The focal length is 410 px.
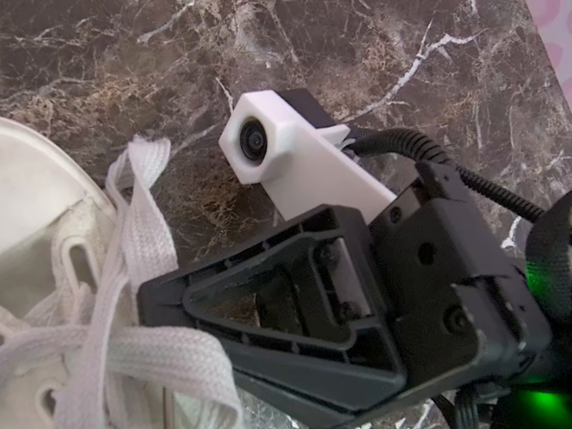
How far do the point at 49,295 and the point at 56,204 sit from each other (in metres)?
0.030

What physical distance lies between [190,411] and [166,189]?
0.122 meters

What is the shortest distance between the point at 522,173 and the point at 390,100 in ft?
0.568

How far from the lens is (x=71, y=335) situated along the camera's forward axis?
11.0 centimetres

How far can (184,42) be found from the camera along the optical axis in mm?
239

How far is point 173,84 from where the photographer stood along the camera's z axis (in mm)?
229

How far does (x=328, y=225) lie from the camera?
15.6cm

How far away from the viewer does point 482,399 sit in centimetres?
17.2

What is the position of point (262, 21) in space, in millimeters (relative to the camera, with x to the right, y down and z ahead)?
(-18, -116, 279)

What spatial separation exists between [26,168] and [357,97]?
9.49 inches

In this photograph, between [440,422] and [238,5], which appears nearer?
[238,5]

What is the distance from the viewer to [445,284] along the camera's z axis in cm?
13.1

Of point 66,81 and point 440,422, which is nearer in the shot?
point 66,81

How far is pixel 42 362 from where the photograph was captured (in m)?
0.111

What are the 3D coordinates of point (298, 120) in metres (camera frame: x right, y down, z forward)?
(0.004, -0.039, 0.194)

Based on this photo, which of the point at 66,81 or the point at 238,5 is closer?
the point at 66,81

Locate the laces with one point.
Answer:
(152, 353)

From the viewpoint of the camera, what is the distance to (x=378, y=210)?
179 mm
